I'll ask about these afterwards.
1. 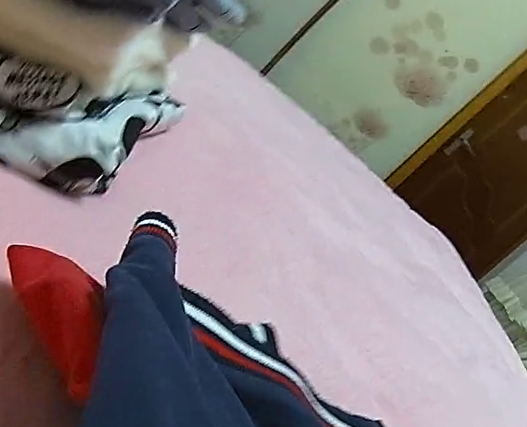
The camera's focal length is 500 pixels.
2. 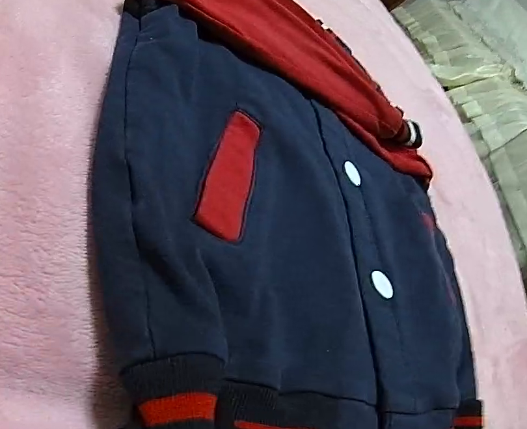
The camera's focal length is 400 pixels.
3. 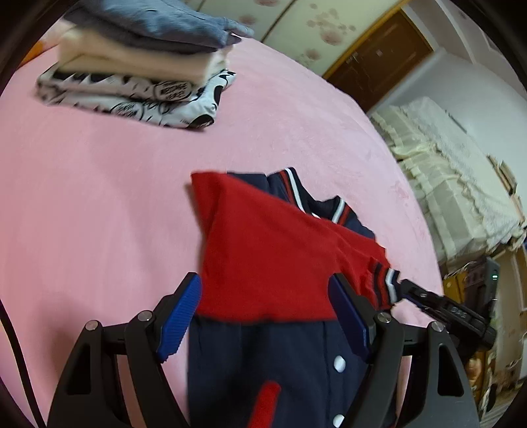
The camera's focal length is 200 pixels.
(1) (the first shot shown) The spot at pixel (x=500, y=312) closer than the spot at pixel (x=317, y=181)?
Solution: no
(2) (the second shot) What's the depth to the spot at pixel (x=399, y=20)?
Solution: ~190.0 cm
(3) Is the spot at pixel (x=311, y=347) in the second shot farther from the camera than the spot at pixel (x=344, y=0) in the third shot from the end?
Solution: no
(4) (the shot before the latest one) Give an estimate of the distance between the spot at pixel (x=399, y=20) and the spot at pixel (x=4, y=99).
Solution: ~222.9 cm
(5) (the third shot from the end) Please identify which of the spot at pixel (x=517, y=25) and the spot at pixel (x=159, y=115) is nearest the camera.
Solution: the spot at pixel (x=159, y=115)
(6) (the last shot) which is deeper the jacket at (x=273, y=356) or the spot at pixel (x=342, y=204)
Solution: the spot at pixel (x=342, y=204)
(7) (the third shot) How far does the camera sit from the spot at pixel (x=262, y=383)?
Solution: ~13.1 cm
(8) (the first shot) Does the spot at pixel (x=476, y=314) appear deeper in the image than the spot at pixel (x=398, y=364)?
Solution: yes
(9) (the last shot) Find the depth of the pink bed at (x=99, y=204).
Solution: ~13.8 cm
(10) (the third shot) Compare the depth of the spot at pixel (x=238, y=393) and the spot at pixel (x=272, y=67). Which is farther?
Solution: the spot at pixel (x=272, y=67)
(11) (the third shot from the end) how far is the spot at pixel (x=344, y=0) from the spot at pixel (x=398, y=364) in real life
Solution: ~181.4 cm
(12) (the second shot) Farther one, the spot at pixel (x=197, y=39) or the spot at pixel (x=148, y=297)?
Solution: the spot at pixel (x=197, y=39)
